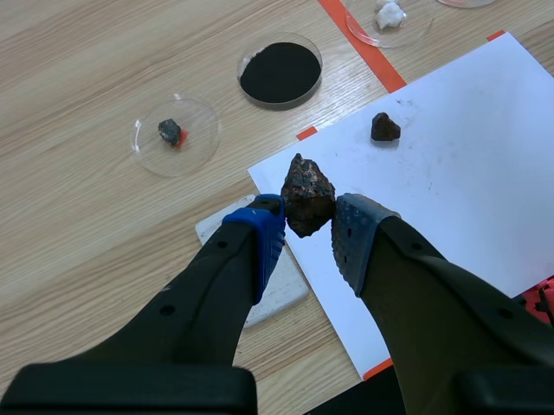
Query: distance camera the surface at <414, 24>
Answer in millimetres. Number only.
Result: 348
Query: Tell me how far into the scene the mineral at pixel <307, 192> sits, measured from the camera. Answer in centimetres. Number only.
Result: 13.5
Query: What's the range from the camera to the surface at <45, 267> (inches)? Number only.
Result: 12.4
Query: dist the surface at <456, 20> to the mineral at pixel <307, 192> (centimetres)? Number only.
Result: 32.9
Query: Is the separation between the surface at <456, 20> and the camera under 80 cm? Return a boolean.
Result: true
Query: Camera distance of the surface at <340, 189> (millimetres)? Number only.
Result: 303
